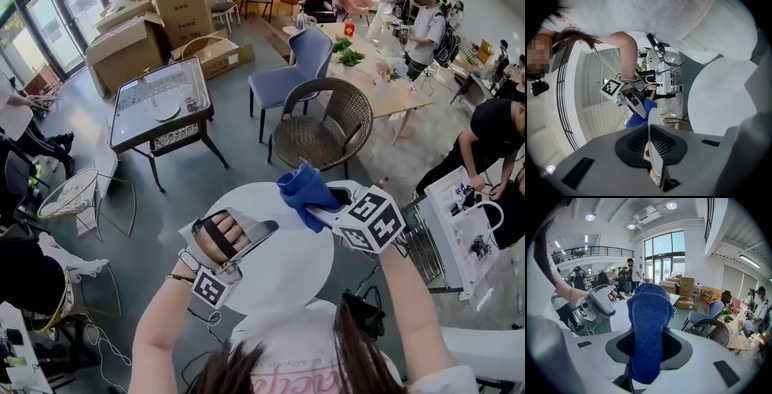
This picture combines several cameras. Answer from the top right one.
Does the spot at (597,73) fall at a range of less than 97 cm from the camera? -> no
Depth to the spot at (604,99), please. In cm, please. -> 240.7 cm
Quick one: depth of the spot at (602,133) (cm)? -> 177.8 cm
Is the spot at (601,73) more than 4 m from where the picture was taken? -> no
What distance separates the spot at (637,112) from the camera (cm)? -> 17.1 cm
